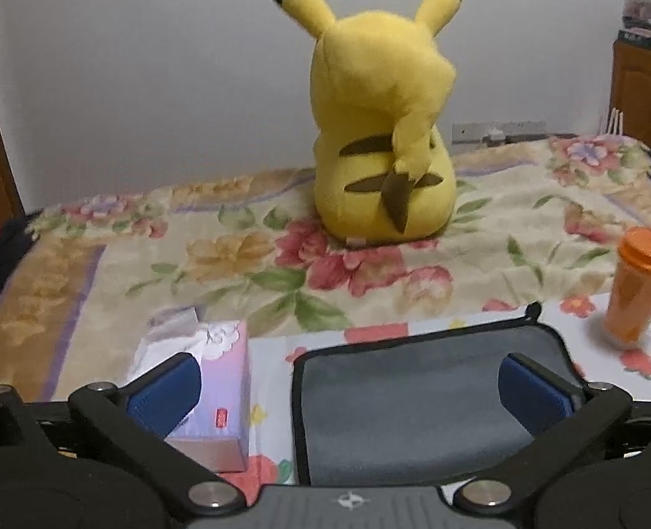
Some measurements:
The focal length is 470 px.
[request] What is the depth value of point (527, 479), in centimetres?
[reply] 6.2
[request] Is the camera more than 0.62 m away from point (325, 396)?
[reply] no
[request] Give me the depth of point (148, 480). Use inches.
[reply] 2.6
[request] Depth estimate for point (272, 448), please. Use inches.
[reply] 16.0
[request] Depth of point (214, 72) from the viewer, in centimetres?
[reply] 148.6
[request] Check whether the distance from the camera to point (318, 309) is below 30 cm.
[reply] no
